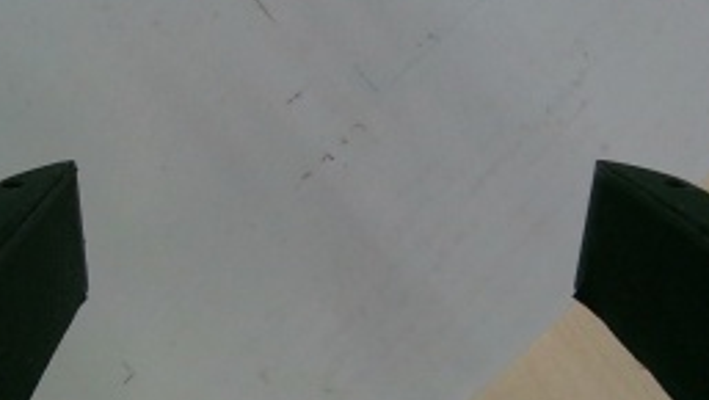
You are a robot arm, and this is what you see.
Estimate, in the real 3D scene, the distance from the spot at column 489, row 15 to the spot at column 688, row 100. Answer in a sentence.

The distance separating the spot at column 489, row 15 and the spot at column 688, row 100 is roughly 9.5 cm.

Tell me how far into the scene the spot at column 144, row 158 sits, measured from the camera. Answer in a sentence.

The distance from the camera to the spot at column 144, row 158 is 22.8 cm.

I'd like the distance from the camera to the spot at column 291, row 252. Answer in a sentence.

The camera is separated from the spot at column 291, row 252 by 24.3 cm.

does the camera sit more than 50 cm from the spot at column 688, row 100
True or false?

false

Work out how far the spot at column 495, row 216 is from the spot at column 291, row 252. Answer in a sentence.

The distance of the spot at column 495, row 216 from the spot at column 291, row 252 is about 8.6 cm.

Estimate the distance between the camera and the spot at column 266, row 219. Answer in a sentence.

In this image, the depth of the spot at column 266, row 219 is roughly 24.0 cm.

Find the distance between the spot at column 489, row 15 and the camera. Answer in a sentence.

The distance from the camera to the spot at column 489, row 15 is 25.4 cm.

